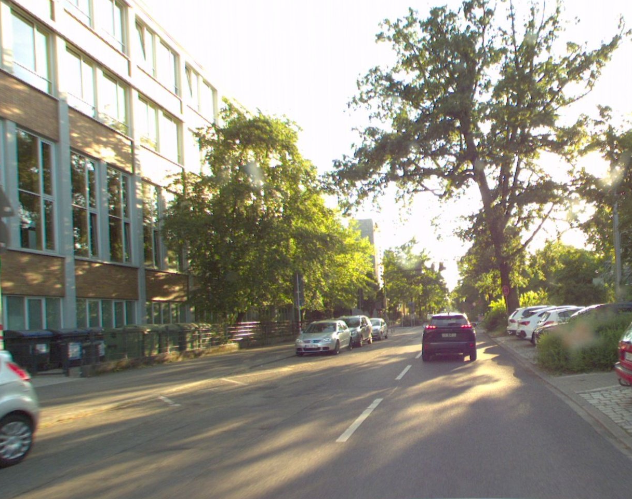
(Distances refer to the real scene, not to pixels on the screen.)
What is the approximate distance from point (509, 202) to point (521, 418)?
71.7ft

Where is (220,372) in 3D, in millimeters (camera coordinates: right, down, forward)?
(-2680, 3725, 16246)

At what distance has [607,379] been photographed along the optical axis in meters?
8.92

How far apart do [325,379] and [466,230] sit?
19.6 metres

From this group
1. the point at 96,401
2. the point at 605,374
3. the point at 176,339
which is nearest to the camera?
the point at 605,374

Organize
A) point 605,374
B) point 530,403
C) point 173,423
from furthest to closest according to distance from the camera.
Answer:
point 605,374 > point 173,423 > point 530,403

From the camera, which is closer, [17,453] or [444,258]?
[17,453]

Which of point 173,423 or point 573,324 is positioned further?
point 573,324

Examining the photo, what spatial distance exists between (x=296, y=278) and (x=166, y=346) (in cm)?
644

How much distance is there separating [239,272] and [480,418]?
21.1m

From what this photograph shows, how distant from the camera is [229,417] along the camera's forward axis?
850cm

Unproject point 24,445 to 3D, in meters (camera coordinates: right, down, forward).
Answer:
(-3.35, 2.37, 6.97)

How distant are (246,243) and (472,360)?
19048 mm

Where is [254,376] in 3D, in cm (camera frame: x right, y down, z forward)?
(-164, 363, 1517)

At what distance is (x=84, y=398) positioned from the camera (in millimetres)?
12746

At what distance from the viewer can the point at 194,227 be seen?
24.9m

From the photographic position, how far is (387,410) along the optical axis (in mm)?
7718

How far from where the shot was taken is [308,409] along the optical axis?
27.9 feet

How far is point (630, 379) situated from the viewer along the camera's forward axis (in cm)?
657

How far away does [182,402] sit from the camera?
35.6ft

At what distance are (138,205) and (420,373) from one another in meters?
19.9

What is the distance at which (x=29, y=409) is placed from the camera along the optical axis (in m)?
7.03

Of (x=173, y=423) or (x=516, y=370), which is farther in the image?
(x=516, y=370)
